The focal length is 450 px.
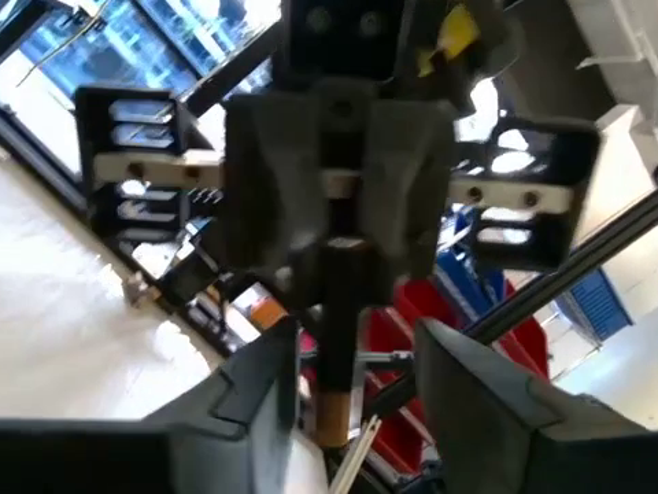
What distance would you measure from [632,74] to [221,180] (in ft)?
12.30

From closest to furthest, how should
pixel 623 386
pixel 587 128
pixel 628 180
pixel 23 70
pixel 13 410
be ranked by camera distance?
pixel 587 128, pixel 13 410, pixel 23 70, pixel 623 386, pixel 628 180

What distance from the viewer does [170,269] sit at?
61.8 centimetres

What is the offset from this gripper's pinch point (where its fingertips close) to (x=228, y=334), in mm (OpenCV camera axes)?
(-159, 112, 558)

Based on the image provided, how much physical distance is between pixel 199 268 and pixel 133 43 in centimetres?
303.0

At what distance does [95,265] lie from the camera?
0.53 metres

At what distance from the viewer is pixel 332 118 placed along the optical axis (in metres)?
0.14

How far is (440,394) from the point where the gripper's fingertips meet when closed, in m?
0.03

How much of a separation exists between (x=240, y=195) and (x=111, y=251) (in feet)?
1.69

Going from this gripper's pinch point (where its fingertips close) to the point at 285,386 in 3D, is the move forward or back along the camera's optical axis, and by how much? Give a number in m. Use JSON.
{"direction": "back", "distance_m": 0.027}

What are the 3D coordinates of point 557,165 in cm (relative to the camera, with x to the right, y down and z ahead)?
(8.4, -3.0, 16.7)

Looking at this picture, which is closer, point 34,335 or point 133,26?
point 34,335

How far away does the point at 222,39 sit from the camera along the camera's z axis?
3.12 metres

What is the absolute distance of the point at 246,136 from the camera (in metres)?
0.13

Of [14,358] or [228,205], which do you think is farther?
[14,358]

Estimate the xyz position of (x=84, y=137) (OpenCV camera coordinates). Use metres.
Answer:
(-0.082, -0.036, 0.144)

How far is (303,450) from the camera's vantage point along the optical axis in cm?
66.6

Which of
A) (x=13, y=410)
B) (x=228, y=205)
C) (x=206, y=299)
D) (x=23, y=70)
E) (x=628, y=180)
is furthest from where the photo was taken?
(x=628, y=180)

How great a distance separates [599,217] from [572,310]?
3.065ft

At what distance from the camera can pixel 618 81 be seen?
10.452 ft

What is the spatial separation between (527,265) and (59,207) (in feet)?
1.85

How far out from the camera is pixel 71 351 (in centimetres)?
40.6

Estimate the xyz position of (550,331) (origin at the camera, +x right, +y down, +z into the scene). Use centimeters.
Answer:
(145.8, 55.6, 297.6)

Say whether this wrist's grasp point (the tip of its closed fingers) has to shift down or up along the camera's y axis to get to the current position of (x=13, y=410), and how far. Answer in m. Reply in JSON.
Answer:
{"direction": "down", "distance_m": 0.103}

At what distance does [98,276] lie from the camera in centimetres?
51.9

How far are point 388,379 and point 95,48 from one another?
3.22 meters
